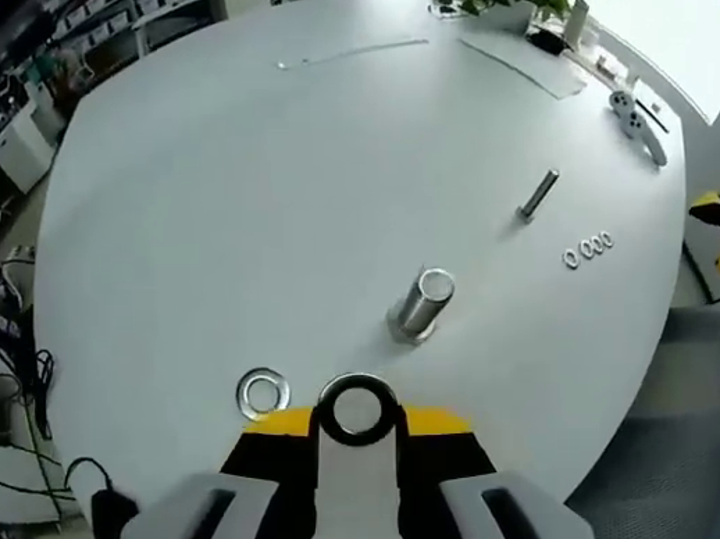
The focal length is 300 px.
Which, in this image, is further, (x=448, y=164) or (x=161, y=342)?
(x=448, y=164)

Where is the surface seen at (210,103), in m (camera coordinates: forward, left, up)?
(0.323, 0.205, 0.232)

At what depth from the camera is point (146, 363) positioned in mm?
174

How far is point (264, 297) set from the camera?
20.1 cm

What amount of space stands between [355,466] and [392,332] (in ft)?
0.301

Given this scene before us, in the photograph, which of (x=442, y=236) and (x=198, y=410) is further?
(x=442, y=236)

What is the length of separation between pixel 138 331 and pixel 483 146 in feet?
1.230

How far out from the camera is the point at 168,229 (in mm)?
228

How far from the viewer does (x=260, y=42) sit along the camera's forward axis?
1.426ft

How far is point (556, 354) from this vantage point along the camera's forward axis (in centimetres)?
18.3

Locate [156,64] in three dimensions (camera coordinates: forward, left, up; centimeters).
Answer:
(45.4, 49.1, 50.7)

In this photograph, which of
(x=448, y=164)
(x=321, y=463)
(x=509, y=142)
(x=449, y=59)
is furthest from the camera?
(x=449, y=59)

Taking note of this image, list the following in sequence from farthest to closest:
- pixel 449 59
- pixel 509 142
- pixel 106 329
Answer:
pixel 449 59
pixel 509 142
pixel 106 329

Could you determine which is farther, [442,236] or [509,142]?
[509,142]

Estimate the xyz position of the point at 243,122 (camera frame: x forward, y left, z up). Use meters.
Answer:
(0.295, 0.135, 0.173)

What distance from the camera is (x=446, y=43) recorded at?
0.436 metres

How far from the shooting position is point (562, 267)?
21.7 centimetres

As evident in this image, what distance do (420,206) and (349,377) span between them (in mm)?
161

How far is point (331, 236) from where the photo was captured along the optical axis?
22.4cm

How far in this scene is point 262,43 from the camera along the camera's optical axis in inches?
16.90

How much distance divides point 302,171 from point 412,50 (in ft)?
1.169

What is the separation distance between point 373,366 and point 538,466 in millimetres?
148

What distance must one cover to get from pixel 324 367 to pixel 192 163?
25.3cm
